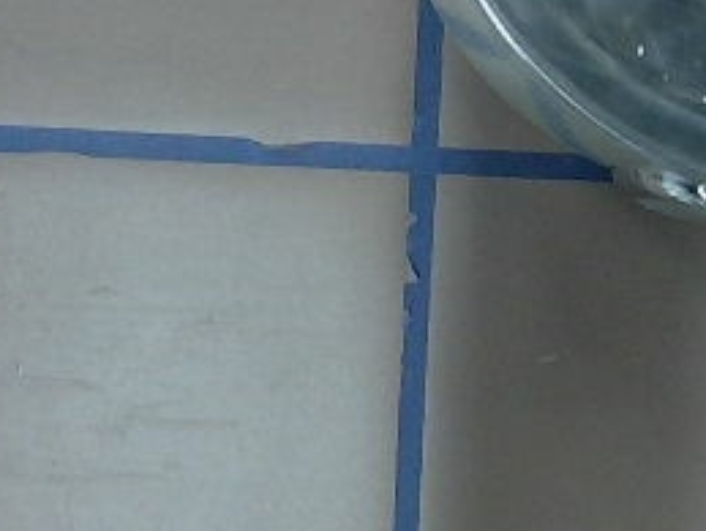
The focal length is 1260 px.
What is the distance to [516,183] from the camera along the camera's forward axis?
1.528 ft

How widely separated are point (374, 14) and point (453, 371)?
0.437ft

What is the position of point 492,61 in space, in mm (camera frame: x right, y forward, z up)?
(39, 353, 57)

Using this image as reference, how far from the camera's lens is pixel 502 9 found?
322mm

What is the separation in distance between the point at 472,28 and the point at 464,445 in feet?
0.602

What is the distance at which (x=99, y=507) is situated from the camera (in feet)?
1.575

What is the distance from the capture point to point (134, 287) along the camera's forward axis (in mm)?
473

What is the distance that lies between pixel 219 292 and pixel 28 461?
0.316 feet

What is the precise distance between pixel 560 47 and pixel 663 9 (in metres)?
0.096

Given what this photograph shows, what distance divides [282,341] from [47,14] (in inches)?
5.60

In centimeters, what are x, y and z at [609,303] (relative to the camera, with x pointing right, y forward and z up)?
(9.6, 46.8, -1.4)

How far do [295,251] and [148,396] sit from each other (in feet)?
0.254

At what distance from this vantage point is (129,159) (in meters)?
0.468

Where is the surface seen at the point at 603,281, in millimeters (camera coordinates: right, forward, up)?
(94, 468, -6)

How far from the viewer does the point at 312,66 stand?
46.2 centimetres

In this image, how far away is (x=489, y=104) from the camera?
0.462m

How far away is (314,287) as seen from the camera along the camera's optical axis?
470 millimetres

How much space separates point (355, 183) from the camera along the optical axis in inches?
18.37
